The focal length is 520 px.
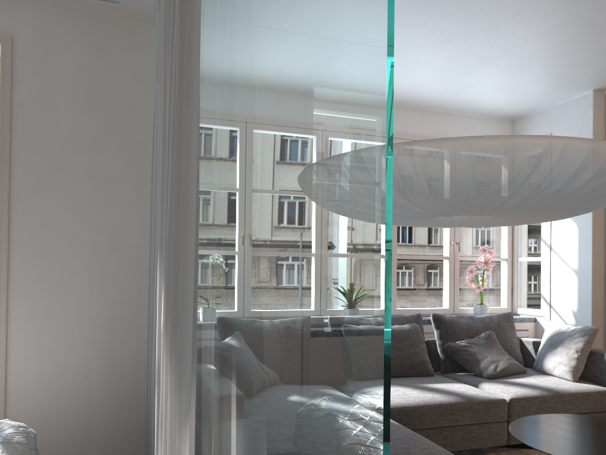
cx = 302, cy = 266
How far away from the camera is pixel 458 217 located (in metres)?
2.47

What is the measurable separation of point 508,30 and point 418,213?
2.04 m

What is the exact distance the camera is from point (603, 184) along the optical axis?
1.81m

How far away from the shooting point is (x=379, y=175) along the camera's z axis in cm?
59

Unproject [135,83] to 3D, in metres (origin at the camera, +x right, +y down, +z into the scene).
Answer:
(-1.03, -1.13, 3.23)

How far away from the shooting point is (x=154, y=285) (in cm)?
272

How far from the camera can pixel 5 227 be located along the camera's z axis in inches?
117

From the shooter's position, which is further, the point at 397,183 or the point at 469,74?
the point at 469,74

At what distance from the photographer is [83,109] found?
313cm

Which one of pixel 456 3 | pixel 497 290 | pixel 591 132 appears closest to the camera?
pixel 456 3

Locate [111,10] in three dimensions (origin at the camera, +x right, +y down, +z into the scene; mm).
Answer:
(-1161, -1554, 3173)

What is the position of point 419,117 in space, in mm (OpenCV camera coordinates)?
(1105, -1423, 4973)

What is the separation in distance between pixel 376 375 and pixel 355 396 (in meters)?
0.07

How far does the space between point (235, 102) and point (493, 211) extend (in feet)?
3.70

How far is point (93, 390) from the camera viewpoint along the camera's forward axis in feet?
10.3

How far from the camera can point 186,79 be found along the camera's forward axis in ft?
5.26

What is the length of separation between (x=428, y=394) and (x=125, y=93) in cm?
269

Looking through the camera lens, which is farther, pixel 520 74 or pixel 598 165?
pixel 520 74

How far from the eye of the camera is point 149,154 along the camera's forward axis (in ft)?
10.7

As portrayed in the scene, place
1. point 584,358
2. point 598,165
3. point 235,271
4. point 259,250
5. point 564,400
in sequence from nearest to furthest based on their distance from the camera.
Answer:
point 259,250
point 235,271
point 598,165
point 564,400
point 584,358

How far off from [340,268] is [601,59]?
4071 mm

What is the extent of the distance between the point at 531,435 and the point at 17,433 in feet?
7.49

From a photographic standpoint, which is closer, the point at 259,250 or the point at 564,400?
the point at 259,250
